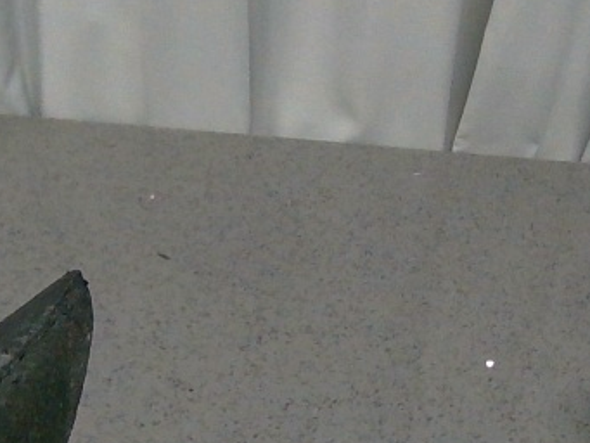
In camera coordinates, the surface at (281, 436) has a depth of 15.9 in.
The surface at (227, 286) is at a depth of 19.6 in.
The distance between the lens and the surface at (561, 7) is 21.9 in.
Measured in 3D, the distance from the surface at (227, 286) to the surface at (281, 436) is 5.0 in.
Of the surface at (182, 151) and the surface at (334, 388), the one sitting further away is the surface at (182, 151).
